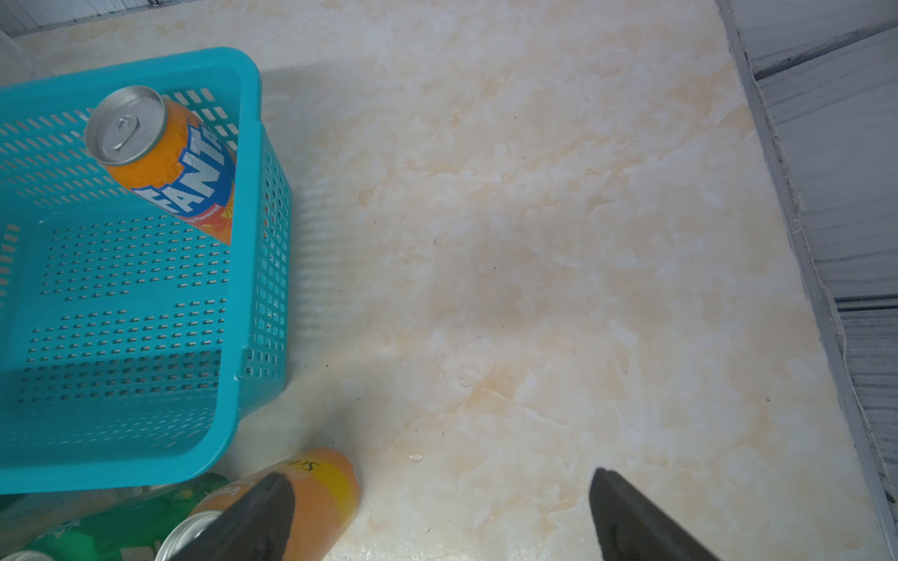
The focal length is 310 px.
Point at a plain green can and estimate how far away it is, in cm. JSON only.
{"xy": [119, 534], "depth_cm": 17.5}
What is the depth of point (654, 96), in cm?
28.8
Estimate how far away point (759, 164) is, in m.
0.265
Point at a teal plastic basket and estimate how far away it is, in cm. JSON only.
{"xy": [145, 314], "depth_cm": 29.9}
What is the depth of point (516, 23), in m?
0.321
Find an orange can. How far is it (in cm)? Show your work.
Position in the image: (160, 153)
Edges: (148, 200), (195, 116)
Size in pixels = √((195 − 148)² + (200 − 116)²) = 96 px
Physical size ≈ 6.2 cm
Distance = focal length × physical size ÷ size in pixels = 310 × 6.2 ÷ 96 = 20.0 cm
